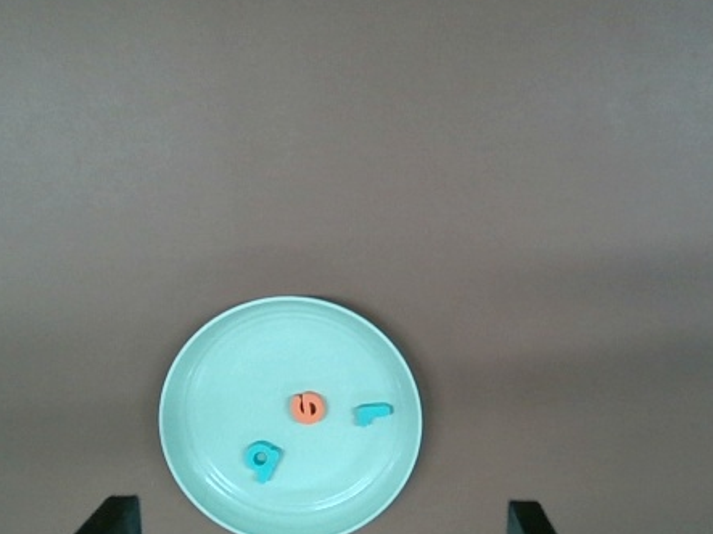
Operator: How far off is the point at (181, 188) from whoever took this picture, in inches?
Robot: 18.5 in, roughly.
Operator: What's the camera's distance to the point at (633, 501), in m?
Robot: It's roughly 0.495 m from the lens.
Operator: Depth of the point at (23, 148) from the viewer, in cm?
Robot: Looks like 47.0 cm.
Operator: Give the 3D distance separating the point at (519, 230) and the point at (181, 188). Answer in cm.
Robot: My estimate is 25.5 cm.
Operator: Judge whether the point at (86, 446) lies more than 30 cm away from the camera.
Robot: yes
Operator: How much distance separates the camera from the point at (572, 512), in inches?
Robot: Maybe 19.6 in.
